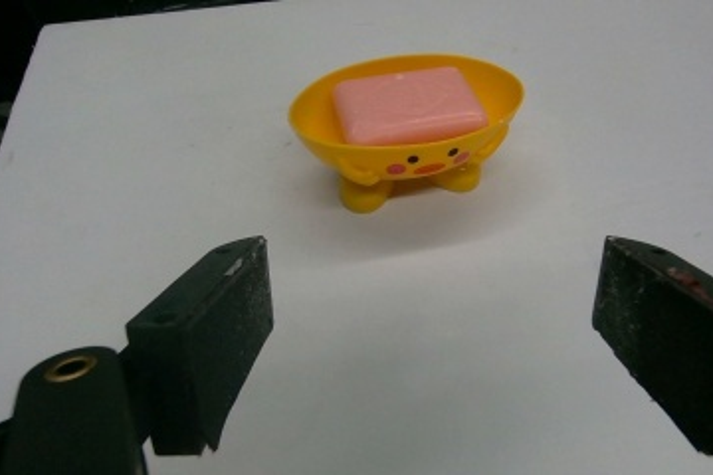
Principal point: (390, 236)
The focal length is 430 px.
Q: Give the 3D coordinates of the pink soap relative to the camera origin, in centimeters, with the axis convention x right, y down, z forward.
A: (1.3, -6.8, 22.3)
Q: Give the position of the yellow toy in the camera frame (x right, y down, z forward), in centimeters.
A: (2.9, -3.8, 21.9)
